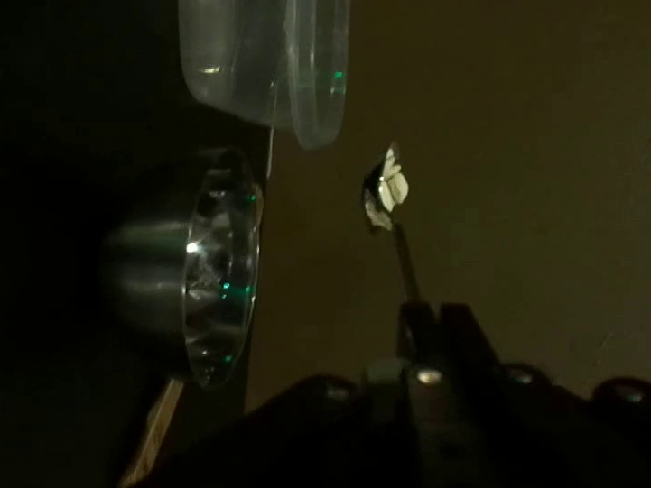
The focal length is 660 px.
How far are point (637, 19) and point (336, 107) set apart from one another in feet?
1.231

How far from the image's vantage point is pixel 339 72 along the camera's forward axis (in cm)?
50.7

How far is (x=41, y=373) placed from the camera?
10.77 inches

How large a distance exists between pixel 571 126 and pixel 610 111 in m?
0.040

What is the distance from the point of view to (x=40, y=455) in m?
0.277

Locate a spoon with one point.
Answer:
(404, 258)

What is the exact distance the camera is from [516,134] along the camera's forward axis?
0.680 m

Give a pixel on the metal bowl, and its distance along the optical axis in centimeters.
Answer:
(148, 259), 28.7 centimeters

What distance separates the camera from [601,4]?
0.684 meters

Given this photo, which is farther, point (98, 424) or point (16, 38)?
point (98, 424)

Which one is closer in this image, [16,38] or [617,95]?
[16,38]

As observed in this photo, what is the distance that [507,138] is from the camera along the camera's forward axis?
68.1 centimetres

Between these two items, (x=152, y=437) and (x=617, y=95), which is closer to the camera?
(x=152, y=437)

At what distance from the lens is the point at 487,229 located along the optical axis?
0.676 metres

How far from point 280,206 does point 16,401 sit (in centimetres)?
44.7

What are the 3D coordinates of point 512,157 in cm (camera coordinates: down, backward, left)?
(-8.7, -67.9, -18.8)

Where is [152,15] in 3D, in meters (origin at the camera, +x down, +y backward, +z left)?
(-0.121, -0.356, 0.092)

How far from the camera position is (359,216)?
2.241 feet

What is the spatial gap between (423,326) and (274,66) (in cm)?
26.0
